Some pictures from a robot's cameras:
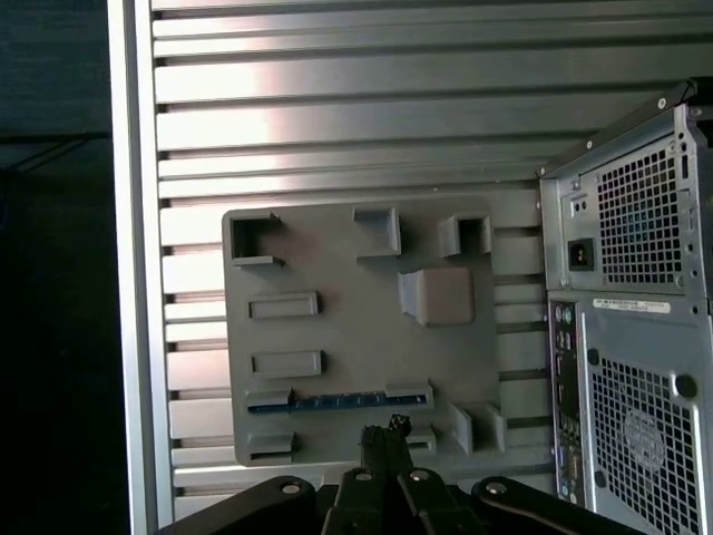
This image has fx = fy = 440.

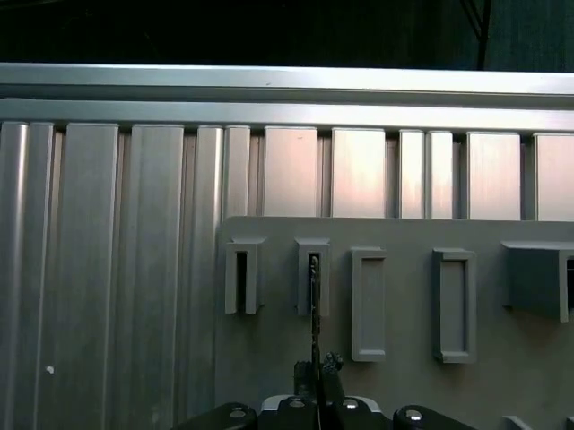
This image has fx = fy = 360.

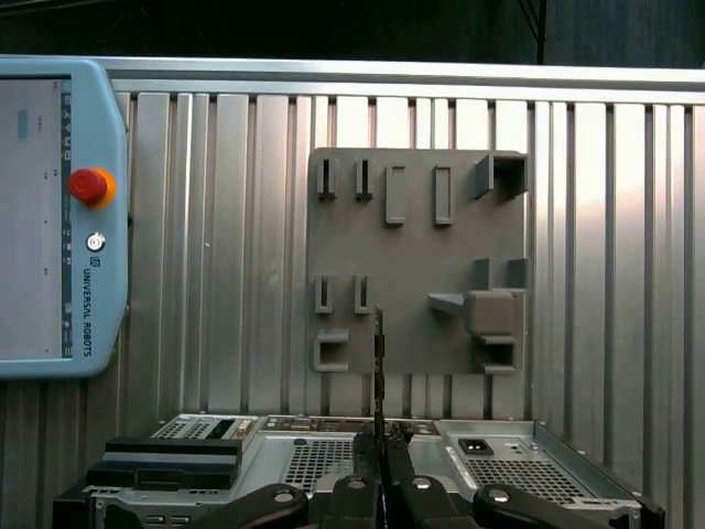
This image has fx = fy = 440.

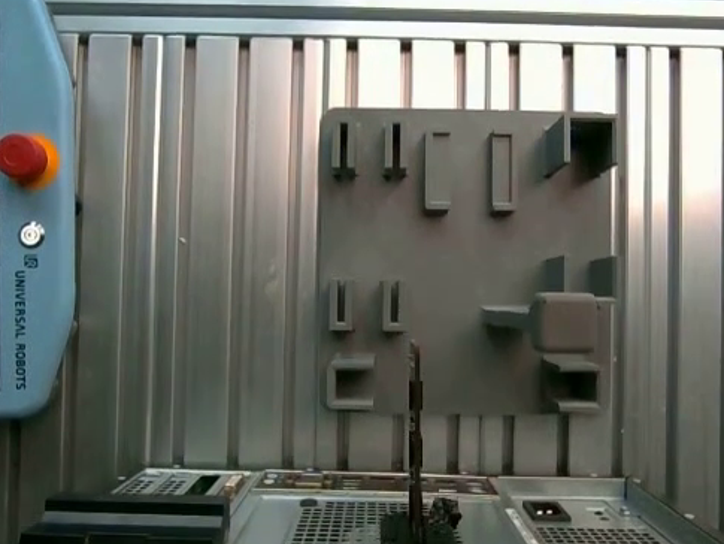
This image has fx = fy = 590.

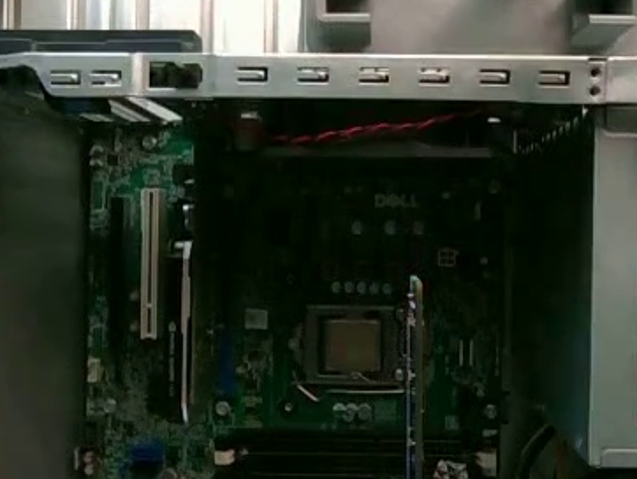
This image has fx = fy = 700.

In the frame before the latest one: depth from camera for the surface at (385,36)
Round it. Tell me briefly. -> Maybe 17 in.
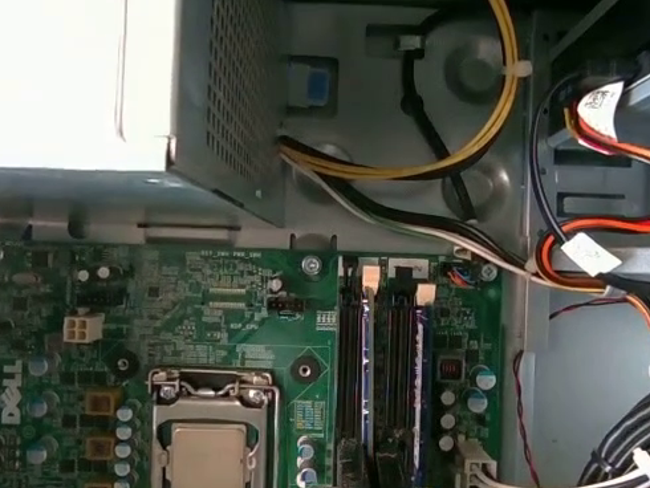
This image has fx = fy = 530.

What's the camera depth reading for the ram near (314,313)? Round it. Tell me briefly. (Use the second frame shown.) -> Depth: 7 in.
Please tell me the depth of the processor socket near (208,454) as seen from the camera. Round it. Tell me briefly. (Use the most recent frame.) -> Maybe 8 in.
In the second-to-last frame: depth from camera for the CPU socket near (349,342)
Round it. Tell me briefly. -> 16 in, roughly.
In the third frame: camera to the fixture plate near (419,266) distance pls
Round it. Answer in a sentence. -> Its depth is about 16 in.
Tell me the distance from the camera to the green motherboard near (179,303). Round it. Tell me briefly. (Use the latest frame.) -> 9 in.
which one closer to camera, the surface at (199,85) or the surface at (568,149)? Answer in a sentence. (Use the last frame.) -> The surface at (199,85) is closest.
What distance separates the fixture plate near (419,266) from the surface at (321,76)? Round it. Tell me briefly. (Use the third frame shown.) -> 8 in
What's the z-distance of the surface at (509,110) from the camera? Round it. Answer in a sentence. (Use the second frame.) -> It's about 8 in away.
